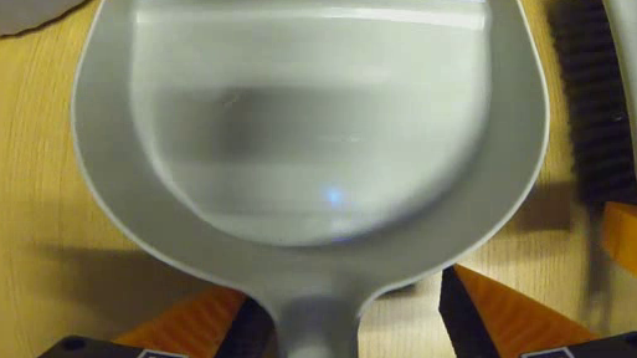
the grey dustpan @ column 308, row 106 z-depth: 6.7in
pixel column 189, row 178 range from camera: 6.5in
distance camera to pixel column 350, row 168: 6.7in
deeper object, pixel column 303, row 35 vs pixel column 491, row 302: pixel column 303, row 35
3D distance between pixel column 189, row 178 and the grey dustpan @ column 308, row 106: 2.5in
